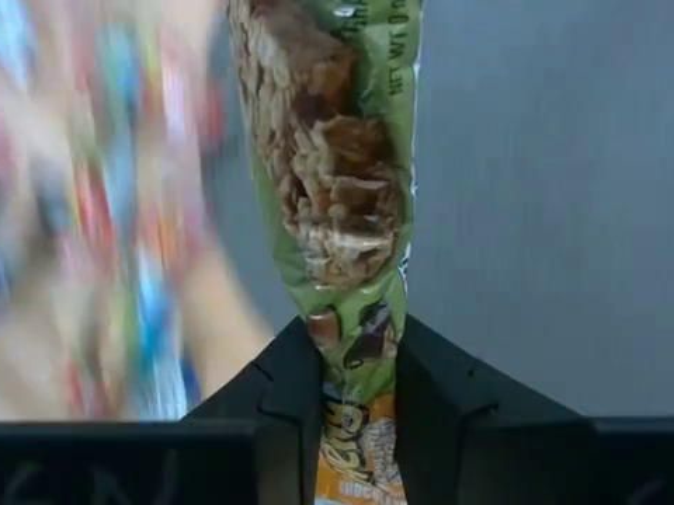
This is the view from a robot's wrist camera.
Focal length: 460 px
Question: How much depth separates the surface at (x=372, y=438) from the surface at (x=664, y=349)?
a: 7.2 inches b: 1.1 inches c: 3.8 inches d: 2.0 inches
Answer: c

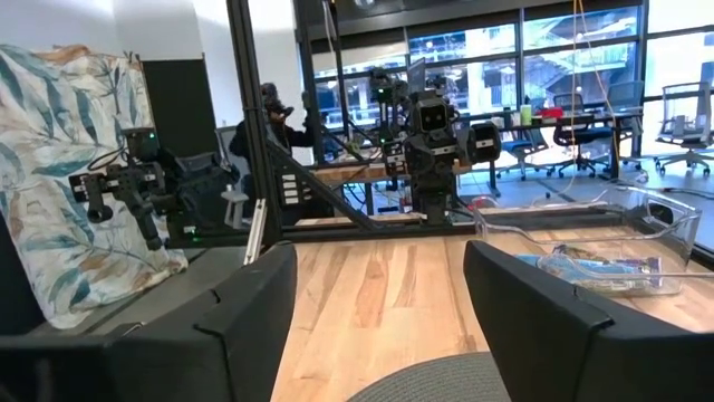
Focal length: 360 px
Question: How much depth separates the surface at (x=544, y=362) from the surface at (x=312, y=242)?
a: 6.0 inches b: 13.2 inches c: 29.1 inches
Answer: c

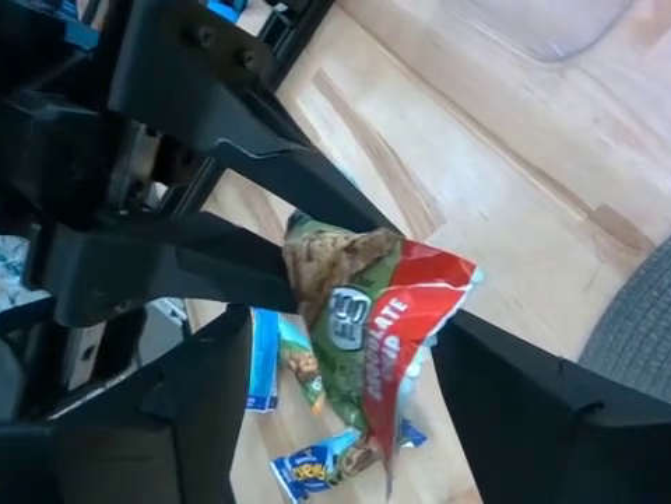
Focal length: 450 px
Question: How much depth separates the surface at (x=267, y=147) from the surface at (x=435, y=133)?
a: 43.4 inches b: 9.3 inches c: 20.1 inches d: 93.7 inches
Answer: b

